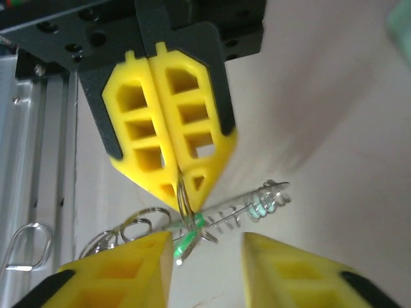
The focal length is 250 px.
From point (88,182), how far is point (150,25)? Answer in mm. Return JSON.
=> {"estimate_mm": 248}
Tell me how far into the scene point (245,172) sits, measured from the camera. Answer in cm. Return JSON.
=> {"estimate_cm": 29.8}
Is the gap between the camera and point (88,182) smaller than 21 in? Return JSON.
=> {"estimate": true}
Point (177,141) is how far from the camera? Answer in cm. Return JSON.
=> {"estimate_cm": 9.6}
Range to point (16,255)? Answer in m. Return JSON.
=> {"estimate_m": 0.260}
